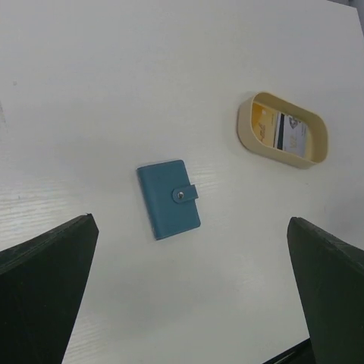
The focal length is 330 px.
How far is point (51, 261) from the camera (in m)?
0.106
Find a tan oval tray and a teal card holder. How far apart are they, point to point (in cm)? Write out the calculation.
Tan oval tray: at (246, 121), depth ≈ 54.5 cm
Teal card holder: at (168, 199), depth ≈ 47.0 cm
Difference across the image ≈ 17.4 cm
Depth difference = 54.5 - 47.0 = 7.5 cm
Total distance = √(difference across the image² + depth difference²) = √(17.4² + 7.5²) = 18.9 cm
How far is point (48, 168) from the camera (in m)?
0.411
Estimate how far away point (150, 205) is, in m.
0.459
